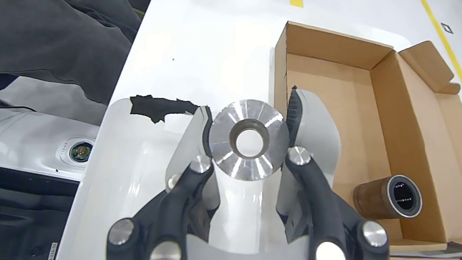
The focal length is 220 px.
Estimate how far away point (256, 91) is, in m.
0.368
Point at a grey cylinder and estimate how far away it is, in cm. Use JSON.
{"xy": [374, 193], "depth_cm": 28.3}
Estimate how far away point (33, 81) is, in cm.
80.8
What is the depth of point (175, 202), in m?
0.074
